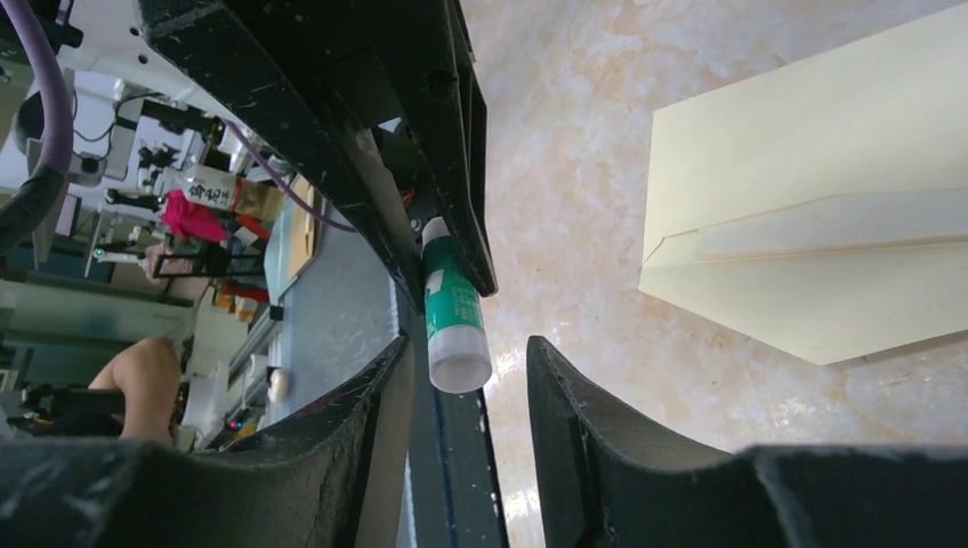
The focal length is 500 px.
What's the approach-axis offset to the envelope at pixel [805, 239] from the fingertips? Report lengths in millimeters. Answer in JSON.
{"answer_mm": 95}

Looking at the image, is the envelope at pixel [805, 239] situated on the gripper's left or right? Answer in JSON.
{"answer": "right"}

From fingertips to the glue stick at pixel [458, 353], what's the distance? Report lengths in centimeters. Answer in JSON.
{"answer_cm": 0.5}

